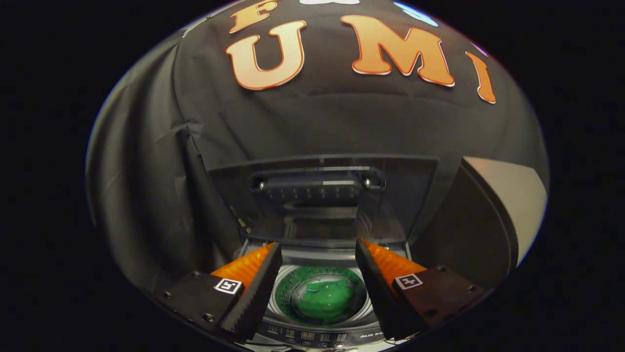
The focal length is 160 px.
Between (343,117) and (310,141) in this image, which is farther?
(310,141)

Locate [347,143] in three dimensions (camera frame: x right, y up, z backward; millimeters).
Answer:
(107, 139, -528)

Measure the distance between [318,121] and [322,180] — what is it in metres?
0.36

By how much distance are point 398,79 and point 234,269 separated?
1.927ft

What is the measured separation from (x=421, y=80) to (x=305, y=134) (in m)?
0.47

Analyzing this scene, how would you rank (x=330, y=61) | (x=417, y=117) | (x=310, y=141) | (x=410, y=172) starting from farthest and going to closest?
(x=310, y=141), (x=417, y=117), (x=330, y=61), (x=410, y=172)

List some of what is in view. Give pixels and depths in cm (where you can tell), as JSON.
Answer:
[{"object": "green clothes", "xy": [325, 299]}, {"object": "washing machine", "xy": [319, 336]}, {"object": "lid", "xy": [322, 195], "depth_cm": 22.2}]

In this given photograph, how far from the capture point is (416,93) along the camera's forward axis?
35.0 centimetres

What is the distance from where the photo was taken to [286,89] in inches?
17.29

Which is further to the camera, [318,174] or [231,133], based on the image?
[231,133]

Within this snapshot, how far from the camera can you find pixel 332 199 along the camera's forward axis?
0.23 metres

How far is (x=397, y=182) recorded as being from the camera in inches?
8.33

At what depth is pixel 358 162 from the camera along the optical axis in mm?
199

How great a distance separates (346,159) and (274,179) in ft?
0.36

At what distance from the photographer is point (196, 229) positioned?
0.55 metres

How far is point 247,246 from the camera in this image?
1.128 feet

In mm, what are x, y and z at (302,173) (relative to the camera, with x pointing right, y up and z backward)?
(-19, 7, -216)

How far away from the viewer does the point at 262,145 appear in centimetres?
60.6
